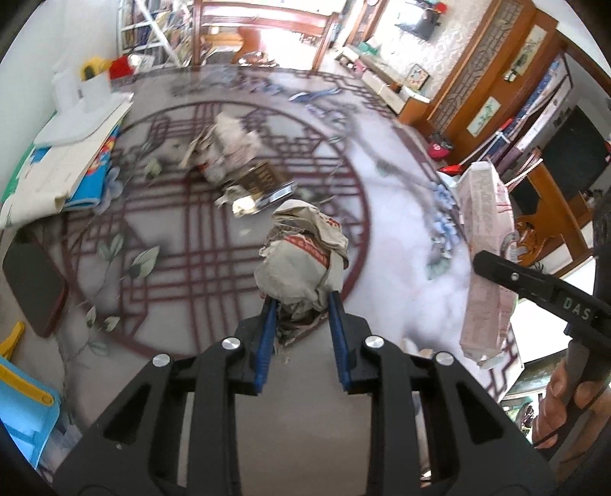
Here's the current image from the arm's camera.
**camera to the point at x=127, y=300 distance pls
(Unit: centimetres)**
17.6 centimetres

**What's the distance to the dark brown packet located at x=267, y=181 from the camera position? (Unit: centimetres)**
27.4 centimetres

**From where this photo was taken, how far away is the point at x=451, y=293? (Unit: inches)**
11.1 inches

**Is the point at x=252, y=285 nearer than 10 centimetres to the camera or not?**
No

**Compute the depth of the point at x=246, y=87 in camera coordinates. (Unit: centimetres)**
42.4 centimetres

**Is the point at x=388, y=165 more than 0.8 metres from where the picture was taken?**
No

